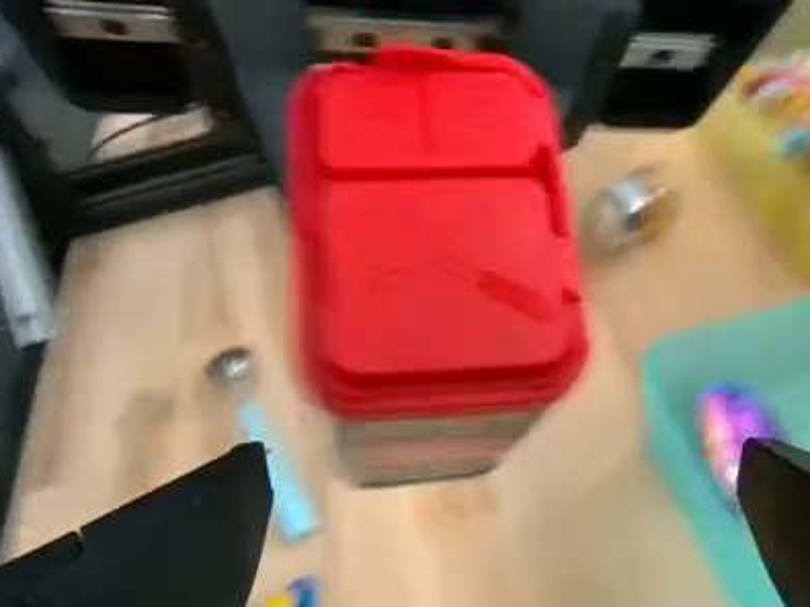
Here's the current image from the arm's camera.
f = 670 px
How far is the red flip lid at pixel 443,329 from where the picture was taken? (Unit: centimeters) Digits only.
=> 10.1
Please work out how wide the red flip lid at pixel 443,329 is. (Unit: centimeters) Digits only.
=> 4.3
